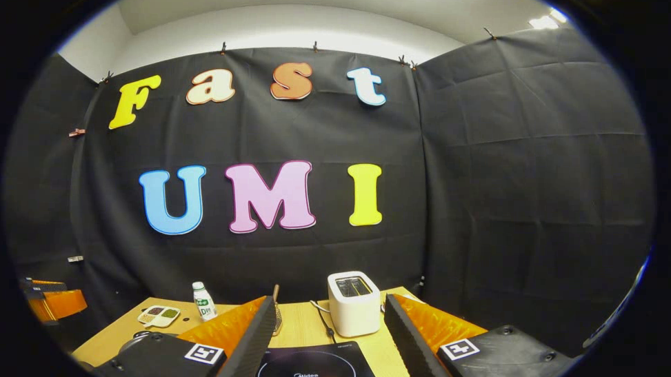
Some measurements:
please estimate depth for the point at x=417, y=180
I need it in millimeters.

1164 millimeters

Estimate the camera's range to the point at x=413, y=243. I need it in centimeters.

111.3 centimeters

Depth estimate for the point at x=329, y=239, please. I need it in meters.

0.967 meters

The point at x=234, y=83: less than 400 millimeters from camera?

No

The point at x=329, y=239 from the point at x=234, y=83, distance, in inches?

38.4 inches

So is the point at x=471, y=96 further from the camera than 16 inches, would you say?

Yes

